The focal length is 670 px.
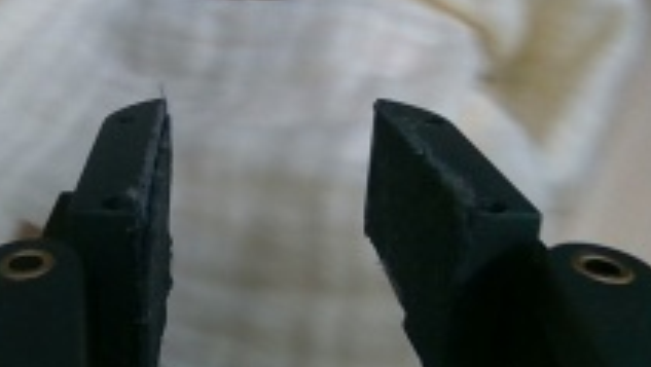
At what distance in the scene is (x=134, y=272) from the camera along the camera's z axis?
0.074 meters

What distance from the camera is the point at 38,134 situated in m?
0.170

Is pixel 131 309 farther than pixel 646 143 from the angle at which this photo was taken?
No

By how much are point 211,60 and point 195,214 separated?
0.046 metres

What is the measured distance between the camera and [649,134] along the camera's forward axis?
0.223m

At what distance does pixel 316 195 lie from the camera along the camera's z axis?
0.139m

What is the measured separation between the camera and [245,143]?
0.497 feet

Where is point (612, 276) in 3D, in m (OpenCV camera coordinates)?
(0.029, 0.009, 0.076)

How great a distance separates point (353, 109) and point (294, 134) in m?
0.015

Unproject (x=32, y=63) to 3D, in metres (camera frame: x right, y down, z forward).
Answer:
(-0.083, -0.034, 0.179)

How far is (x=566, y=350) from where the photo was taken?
0.226 feet

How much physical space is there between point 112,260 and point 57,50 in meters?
0.131

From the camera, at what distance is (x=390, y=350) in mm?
150

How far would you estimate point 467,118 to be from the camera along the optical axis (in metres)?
0.156

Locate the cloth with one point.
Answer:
(300, 53)

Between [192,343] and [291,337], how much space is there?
0.91 inches

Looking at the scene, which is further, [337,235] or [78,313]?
[337,235]

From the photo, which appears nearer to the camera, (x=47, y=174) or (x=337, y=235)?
(x=337, y=235)
